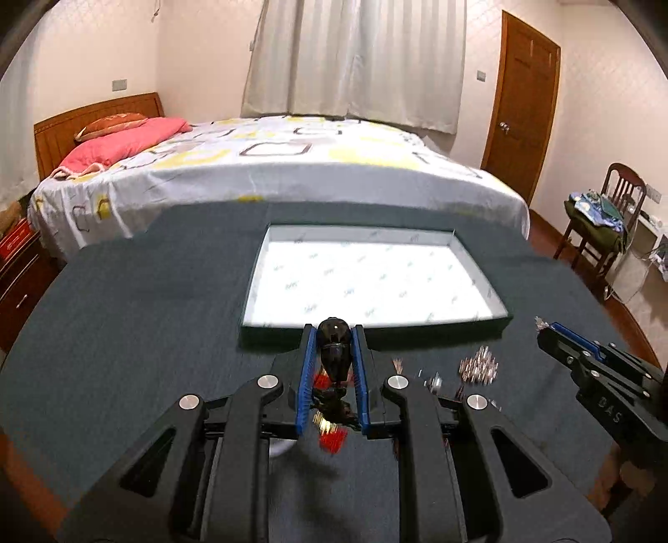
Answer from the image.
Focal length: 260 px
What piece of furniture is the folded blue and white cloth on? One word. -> Chair
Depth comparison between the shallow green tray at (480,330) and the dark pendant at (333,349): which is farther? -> The shallow green tray
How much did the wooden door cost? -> I can't tell its price from the photo.
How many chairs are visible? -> Just one
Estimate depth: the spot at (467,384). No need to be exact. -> ~23cm
